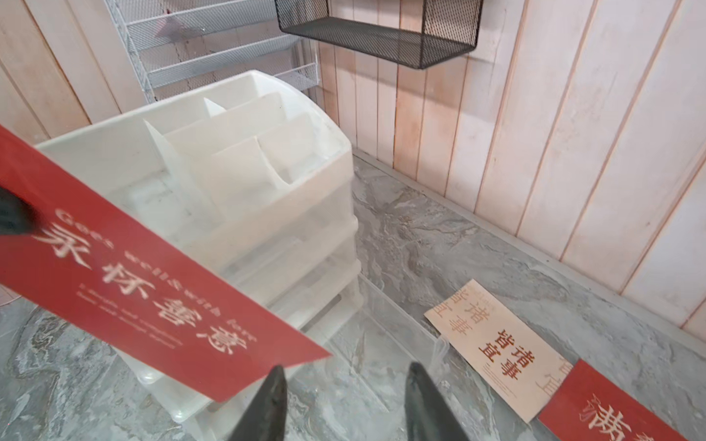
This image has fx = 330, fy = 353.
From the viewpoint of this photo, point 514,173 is twenty inches away.
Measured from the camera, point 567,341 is sixteen inches away.
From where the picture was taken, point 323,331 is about seventeen inches away.
